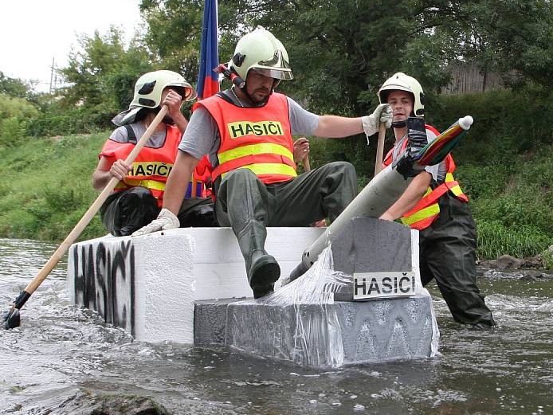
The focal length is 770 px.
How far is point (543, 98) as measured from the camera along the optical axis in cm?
2123

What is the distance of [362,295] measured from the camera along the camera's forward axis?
4.38 m

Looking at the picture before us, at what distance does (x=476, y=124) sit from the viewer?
21756mm

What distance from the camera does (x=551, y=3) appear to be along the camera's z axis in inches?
746

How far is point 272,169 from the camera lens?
5458 mm

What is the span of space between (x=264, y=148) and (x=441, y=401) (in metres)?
2.46

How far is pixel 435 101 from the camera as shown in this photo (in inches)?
786

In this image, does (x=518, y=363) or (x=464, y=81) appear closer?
(x=518, y=363)

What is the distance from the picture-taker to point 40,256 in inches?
587

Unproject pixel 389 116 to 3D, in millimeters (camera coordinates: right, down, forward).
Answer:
(890, -717, 6071)

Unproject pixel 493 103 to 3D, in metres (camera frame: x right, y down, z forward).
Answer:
(6.48, -3.09, 22.91)

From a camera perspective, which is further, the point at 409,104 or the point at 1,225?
the point at 1,225

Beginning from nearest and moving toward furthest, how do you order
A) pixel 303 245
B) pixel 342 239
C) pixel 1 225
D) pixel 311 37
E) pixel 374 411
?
1. pixel 374 411
2. pixel 342 239
3. pixel 303 245
4. pixel 311 37
5. pixel 1 225

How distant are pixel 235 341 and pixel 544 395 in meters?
1.96

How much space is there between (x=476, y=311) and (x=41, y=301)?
468cm

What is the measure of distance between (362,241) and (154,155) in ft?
10.2

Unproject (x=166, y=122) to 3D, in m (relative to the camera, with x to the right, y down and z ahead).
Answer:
(-1.02, -0.79, 7.15)

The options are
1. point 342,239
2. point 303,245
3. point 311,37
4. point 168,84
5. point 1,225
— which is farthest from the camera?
point 1,225

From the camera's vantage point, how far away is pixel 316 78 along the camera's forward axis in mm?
20016

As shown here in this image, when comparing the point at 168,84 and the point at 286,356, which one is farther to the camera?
the point at 168,84

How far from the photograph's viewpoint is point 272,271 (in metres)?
4.57

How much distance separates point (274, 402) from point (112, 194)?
3877 mm

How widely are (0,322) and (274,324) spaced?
318 cm
